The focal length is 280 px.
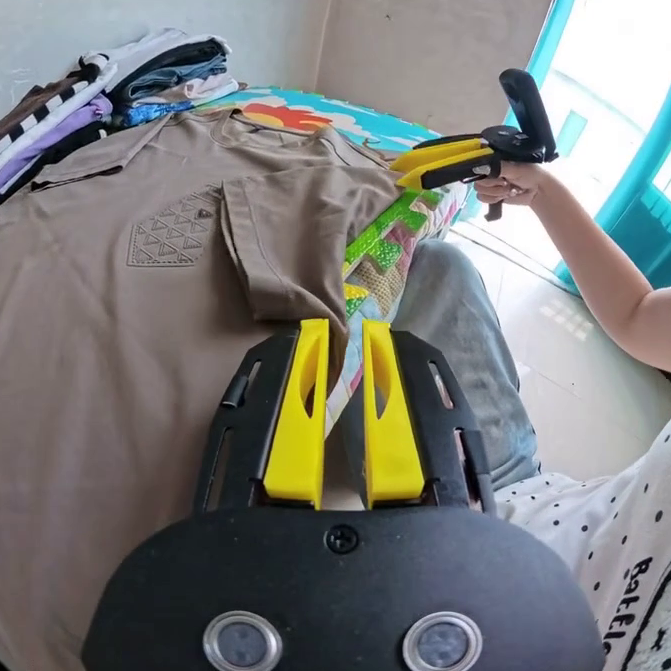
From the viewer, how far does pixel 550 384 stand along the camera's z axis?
114.3cm

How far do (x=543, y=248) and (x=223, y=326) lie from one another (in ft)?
6.601

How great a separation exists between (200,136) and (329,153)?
0.271 metres

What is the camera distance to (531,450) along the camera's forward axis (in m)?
0.339

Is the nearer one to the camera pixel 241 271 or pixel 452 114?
pixel 241 271

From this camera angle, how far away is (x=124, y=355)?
180 millimetres

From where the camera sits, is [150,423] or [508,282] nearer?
[150,423]

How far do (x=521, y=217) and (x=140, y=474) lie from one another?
1994 mm

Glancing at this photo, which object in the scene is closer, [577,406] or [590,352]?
[577,406]

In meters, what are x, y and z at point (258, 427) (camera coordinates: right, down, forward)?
(-0.022, 0.026, 0.076)

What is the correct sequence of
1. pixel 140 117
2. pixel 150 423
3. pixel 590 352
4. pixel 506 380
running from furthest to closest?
1. pixel 590 352
2. pixel 140 117
3. pixel 506 380
4. pixel 150 423

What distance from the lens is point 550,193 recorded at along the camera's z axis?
24.4 cm

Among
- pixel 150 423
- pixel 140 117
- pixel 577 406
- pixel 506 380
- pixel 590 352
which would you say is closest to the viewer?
pixel 150 423

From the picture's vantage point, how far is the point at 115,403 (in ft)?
0.526

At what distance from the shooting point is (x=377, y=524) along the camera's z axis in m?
0.050

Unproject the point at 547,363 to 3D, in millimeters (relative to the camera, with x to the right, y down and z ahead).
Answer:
(1099, 164, 1208)

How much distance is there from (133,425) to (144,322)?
0.278 feet

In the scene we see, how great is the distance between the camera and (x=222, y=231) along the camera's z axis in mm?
265

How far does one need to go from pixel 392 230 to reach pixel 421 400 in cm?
25.7

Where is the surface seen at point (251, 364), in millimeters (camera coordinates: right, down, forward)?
(-30, 10, 96)

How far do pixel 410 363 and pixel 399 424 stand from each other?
0.026m

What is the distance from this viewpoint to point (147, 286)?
221 millimetres

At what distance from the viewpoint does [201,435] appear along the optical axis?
0.546 ft
